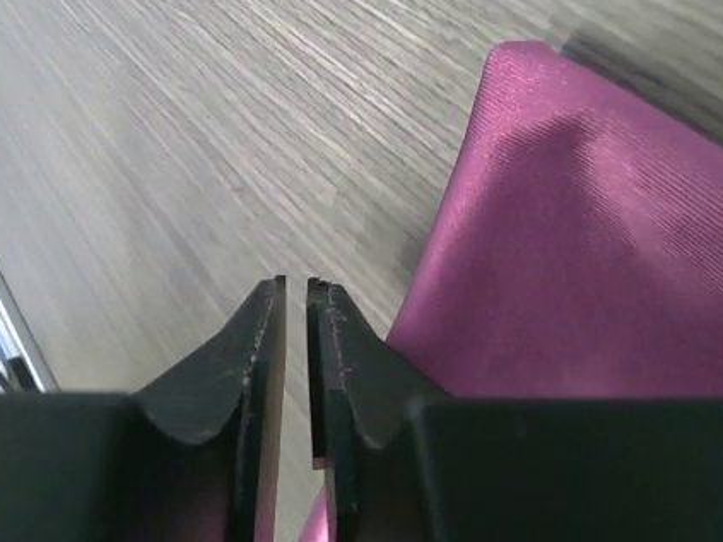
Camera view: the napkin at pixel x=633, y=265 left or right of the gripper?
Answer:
Right.
